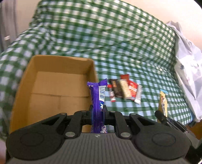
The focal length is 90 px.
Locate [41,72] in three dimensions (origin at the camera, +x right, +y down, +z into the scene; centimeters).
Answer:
(-28.4, -6.0, 40.6)

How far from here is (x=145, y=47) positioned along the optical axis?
663mm

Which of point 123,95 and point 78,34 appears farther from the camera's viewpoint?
point 78,34

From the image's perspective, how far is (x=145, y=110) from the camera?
0.465 m

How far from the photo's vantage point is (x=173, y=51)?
2.331 ft

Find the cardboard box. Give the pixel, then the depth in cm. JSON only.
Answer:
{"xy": [56, 63], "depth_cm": 39.4}

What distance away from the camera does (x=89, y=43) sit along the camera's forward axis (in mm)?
599

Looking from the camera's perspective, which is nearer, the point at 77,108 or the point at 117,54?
the point at 77,108

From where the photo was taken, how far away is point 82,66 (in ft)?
1.412

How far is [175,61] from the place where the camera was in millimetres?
756

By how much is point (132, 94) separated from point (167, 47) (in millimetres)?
655

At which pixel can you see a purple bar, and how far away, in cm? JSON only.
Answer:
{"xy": [97, 100], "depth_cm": 14.2}

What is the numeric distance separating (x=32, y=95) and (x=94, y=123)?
340 mm

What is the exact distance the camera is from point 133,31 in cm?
58.1

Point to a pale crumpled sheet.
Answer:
(186, 60)

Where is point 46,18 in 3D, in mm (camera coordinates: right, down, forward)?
(-353, -449, 448)

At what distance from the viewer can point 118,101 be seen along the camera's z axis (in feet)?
1.524

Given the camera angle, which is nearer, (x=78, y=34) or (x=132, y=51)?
(x=78, y=34)

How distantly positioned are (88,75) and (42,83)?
225mm

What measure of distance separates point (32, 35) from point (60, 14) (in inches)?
9.11
